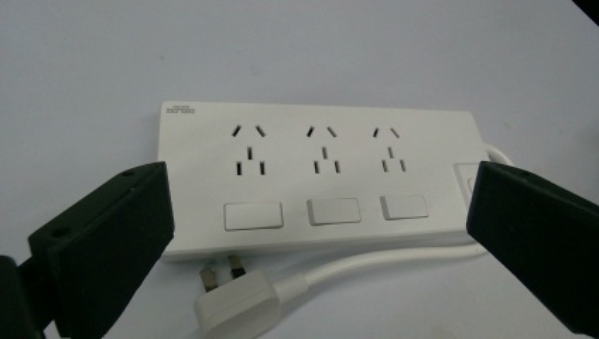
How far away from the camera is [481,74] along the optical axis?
28.0 cm

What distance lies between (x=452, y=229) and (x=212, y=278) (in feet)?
0.456

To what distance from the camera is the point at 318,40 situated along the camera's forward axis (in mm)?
249

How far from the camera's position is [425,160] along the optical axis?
0.194m

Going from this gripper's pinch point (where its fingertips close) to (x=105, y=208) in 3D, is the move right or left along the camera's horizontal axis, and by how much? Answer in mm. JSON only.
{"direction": "left", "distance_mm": 52}

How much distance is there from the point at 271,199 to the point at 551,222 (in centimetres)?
11.8

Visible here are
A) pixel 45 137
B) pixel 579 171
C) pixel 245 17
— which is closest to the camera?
pixel 45 137

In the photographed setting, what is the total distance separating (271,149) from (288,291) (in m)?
0.077

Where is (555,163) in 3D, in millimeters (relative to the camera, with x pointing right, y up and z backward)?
(219, 6, -260)

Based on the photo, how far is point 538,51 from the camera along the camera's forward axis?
0.319 m

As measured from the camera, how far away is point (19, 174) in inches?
6.40

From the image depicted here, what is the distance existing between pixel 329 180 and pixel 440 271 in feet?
0.315

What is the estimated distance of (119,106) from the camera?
0.191m

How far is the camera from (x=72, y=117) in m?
0.181

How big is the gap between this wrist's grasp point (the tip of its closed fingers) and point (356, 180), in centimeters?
7.0

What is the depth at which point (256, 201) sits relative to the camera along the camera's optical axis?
0.527 ft

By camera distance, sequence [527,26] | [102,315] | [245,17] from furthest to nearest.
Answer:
[527,26]
[245,17]
[102,315]

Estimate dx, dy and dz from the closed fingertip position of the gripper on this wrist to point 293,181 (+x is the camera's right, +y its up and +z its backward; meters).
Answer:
(-0.013, -0.005, -0.058)

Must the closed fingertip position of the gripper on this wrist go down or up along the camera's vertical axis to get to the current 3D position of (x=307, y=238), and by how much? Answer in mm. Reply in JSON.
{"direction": "down", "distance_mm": 33}

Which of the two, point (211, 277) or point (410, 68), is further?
point (410, 68)

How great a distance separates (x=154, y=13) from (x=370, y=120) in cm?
17.6

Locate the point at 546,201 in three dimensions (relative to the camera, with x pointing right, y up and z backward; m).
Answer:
(0.058, -0.007, -0.071)

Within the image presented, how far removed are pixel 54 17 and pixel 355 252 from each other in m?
0.250

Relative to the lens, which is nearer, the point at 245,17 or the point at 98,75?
the point at 98,75

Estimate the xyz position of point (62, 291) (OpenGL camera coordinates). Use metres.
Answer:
(-0.043, -0.022, -0.055)

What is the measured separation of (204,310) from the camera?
0.129m
